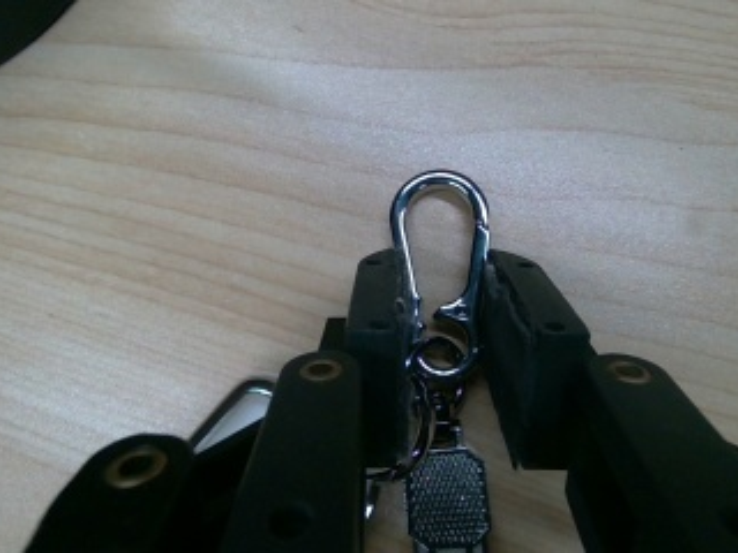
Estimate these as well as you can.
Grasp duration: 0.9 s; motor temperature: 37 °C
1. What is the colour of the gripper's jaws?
Black
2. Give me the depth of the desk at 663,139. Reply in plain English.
About 0.111 m.
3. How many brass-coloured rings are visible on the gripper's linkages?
There are three brass-coloured rings visible.
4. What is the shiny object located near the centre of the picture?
A metal carabiner clip
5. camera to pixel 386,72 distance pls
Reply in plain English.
0.118 m or so.
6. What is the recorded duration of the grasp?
0.9 s
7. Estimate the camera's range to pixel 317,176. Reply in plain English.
About 0.116 m from the camera.
